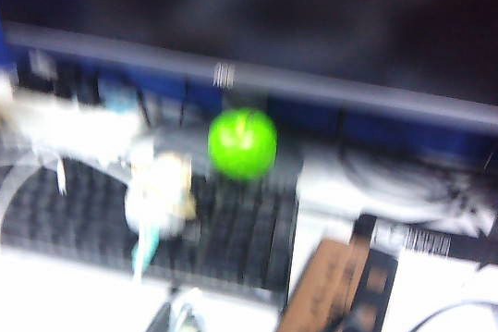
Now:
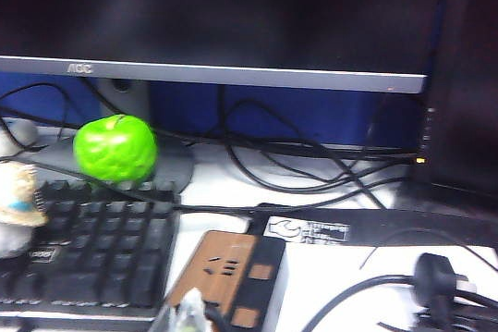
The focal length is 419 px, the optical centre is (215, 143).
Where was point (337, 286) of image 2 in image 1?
[438, 301]
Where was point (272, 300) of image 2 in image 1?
[386, 309]
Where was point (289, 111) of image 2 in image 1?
[397, 120]
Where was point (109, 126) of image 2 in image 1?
[239, 129]
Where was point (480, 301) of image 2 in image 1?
out of view
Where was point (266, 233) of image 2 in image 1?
[373, 244]
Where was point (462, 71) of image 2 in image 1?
out of view
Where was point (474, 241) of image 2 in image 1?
out of view
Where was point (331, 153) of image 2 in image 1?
[438, 171]
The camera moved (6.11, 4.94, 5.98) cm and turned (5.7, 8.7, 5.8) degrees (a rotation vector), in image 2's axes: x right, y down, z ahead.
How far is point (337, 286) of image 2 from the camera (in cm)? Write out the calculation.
Match in image 1: (438, 301)
Lens distortion: small
Without the rotation = (438, 301) rotated by (-5.7, -8.7, -5.8) degrees = (385, 318)
Disparity in x = 385 − 337 = 48 px
Pixels from centre = 385 − 215 = 170 px
Depth = (focal length × move right − pixels from centre × move ahead) ÷ disparity = (419 × 6.11 − 170 × 5.98) ÷ 48 = (2560.09 − 1016.6) ÷ 48 = 1543.49 ÷ 48 = 32.2 cm
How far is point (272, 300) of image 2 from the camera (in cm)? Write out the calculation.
Match in image 1: (386, 309)
Lens distortion: small
Without the rotation = (386, 309) rotated by (-5.7, -8.7, -5.8) degrees = (339, 334)
Disparity in x = 339 − 272 = 67 px
Pixels from centre = 339 − 215 = 124 px
Depth = (focal length × move right − pixels from centre × move ahead) ÷ disparity = (419 × 6.11 − 124 × 5.98) ÷ 67 = (2560.09 − 741.52) ÷ 67 = 1818.57 ÷ 67 = 27.1 cm
